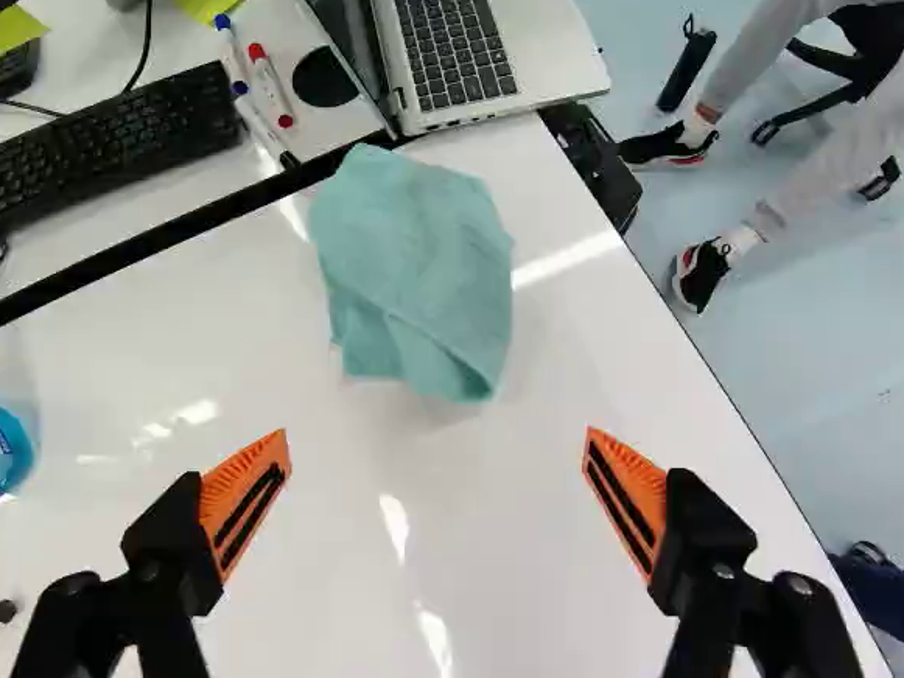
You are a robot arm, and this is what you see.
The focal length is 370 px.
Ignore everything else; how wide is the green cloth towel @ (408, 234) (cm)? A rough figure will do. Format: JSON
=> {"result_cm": 18}
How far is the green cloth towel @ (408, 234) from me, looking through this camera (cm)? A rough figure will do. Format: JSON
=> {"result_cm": 32}
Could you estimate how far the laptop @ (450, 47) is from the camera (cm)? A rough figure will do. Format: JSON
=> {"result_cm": 40}
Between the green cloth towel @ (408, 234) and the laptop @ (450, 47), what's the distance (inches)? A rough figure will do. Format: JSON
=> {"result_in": 10}
